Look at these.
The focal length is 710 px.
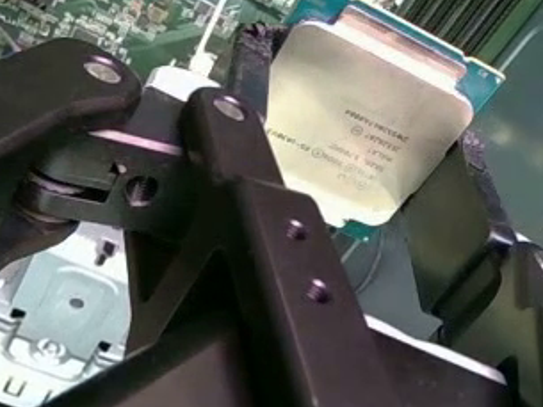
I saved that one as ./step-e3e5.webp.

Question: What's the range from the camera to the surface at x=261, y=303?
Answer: Approximately 7.6 centimetres.

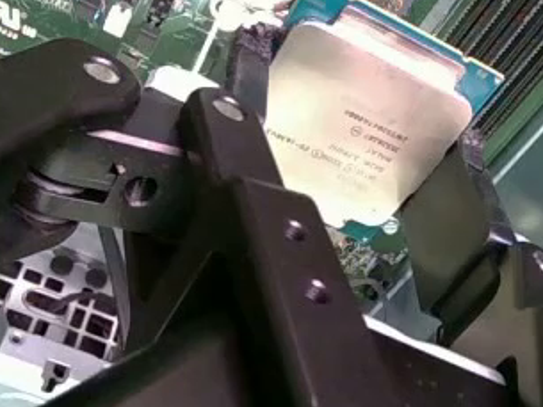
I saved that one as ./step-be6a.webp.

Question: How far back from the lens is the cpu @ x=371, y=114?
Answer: Approximately 14.4 centimetres.

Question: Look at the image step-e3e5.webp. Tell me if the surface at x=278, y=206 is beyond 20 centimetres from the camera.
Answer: No.

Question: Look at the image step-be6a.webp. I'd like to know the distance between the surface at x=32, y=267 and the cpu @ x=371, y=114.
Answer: Approximately 22.4 centimetres.

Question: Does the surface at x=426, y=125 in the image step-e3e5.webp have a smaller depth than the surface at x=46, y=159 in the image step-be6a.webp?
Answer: No.

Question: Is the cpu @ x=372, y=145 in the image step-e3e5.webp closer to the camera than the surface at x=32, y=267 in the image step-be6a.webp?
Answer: Yes.

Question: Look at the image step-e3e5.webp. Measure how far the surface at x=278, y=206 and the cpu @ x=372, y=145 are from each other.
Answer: Approximately 6.3 centimetres.

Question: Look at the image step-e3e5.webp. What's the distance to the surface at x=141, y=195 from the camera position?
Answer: Approximately 11.0 centimetres.

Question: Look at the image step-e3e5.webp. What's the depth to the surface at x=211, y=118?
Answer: Approximately 10.7 centimetres.

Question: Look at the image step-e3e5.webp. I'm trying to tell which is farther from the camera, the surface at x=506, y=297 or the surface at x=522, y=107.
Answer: The surface at x=522, y=107.

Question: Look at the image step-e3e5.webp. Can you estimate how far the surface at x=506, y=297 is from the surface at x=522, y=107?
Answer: Approximately 18.0 centimetres.

